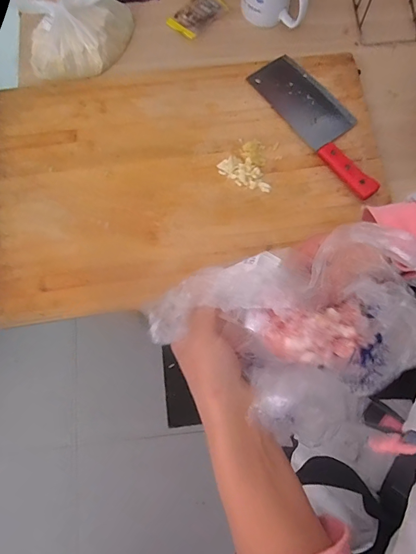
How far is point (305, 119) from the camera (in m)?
0.53
